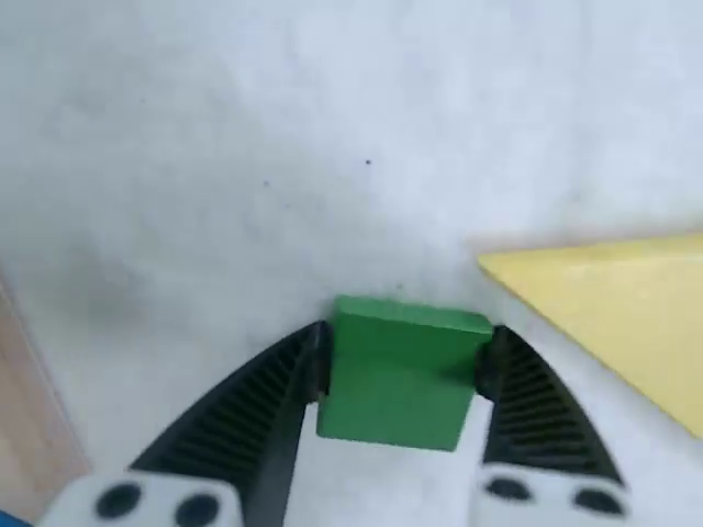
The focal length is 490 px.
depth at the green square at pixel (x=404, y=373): 11.4 cm
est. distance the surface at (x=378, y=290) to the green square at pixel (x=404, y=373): 2.0 cm
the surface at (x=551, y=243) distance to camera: 10.5 cm
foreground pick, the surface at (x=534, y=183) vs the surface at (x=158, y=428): The surface at (x=534, y=183)
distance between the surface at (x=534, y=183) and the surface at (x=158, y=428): 11.0 cm
